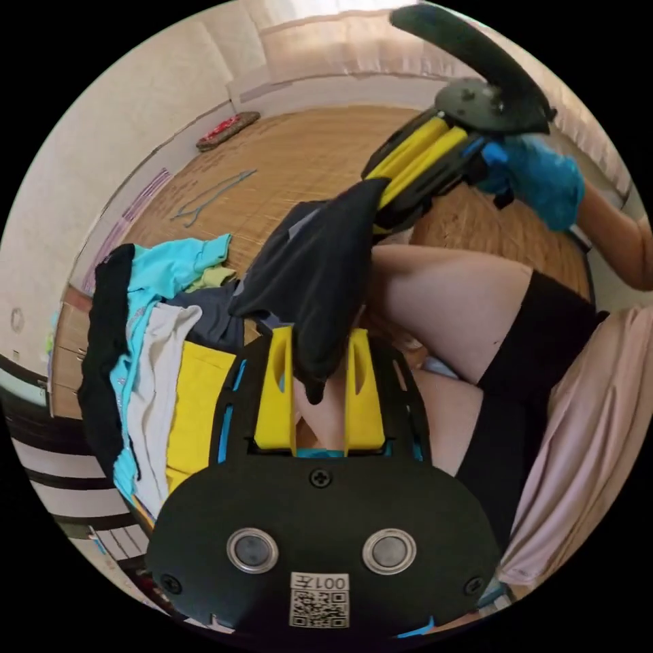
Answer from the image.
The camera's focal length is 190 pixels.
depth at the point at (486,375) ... 179 mm
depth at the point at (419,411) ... 71 mm
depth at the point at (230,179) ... 532 mm
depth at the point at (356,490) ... 43 mm
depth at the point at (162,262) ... 353 mm
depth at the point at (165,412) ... 237 mm
